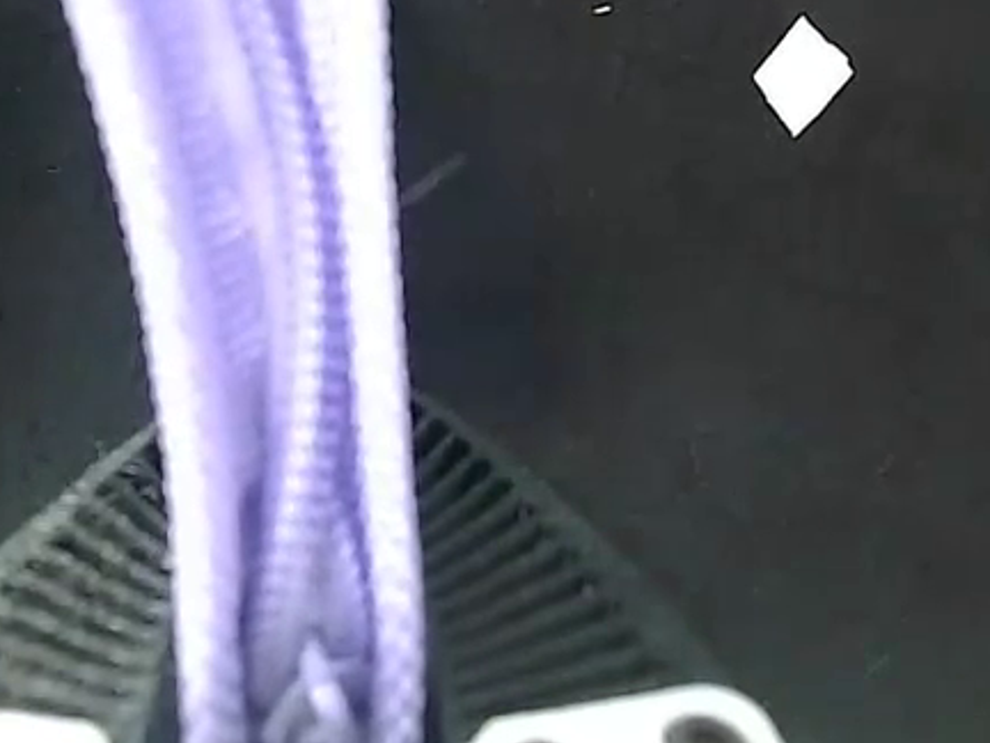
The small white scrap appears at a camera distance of 27.3 cm.
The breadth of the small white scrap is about 2.2 cm.
